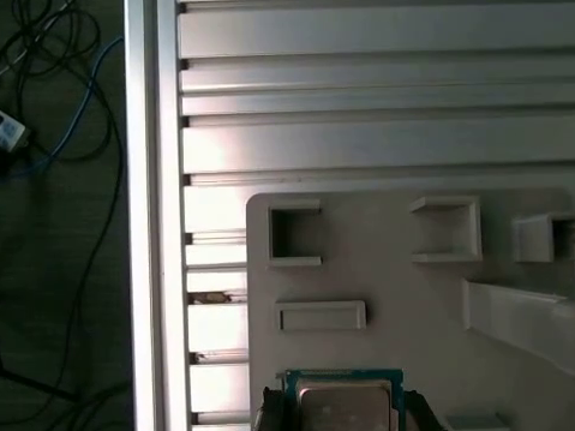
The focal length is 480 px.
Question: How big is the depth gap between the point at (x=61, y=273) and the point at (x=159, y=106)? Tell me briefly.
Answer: By about 84 cm.

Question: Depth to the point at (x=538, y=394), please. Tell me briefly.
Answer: About 30 cm from the camera.

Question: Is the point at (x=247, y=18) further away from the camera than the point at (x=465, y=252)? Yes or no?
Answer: Yes.

